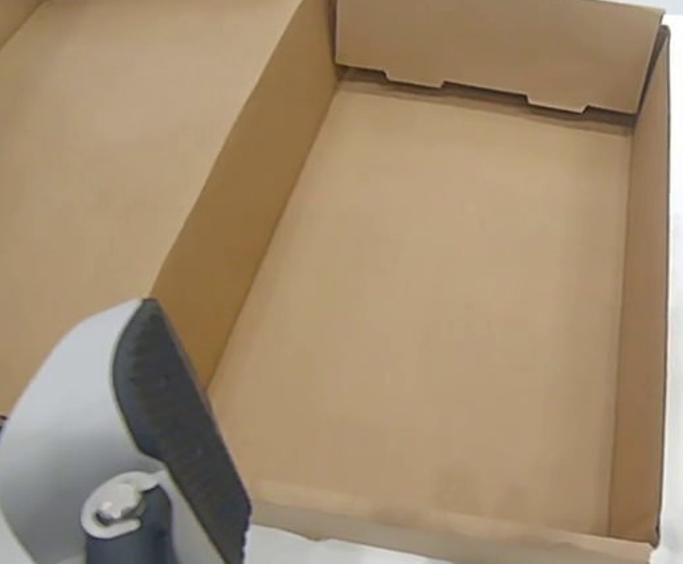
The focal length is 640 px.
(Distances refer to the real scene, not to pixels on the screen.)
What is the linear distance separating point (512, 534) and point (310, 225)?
8.48 inches

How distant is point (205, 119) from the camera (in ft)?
1.12

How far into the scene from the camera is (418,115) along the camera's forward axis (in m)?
0.41

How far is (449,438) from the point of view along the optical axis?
0.30 meters

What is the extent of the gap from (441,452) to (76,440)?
0.23m

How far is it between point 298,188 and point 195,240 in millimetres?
99

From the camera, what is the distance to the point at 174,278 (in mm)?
297

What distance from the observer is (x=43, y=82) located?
407 mm

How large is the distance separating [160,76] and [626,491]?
323 mm

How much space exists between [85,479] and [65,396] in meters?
0.01

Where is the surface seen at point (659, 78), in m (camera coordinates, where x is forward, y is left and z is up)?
(0.343, -0.180, 0.117)

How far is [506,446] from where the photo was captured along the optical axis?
291mm

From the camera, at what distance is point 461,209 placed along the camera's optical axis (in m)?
0.37

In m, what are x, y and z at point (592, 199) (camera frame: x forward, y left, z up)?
(0.366, -0.150, 0.050)

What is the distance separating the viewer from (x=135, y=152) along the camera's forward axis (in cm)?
34.1

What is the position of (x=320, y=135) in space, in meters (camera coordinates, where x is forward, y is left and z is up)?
(0.413, 0.012, 0.092)

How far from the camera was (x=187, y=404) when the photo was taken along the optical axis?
0.11 m

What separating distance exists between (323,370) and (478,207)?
0.13m
